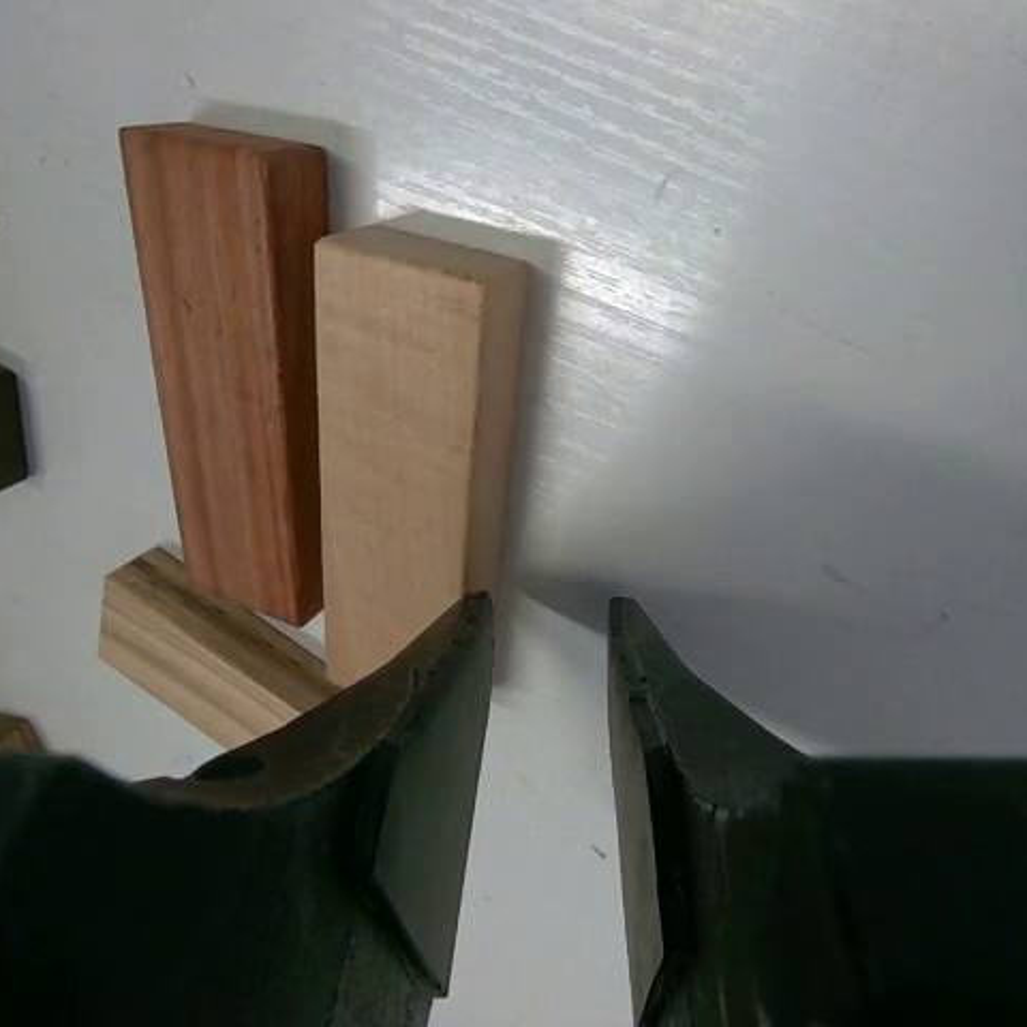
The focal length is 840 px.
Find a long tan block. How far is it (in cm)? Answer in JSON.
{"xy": [420, 315], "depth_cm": 12.3}
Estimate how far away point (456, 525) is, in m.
0.138
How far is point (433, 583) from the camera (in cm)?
14.7
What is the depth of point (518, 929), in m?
0.209
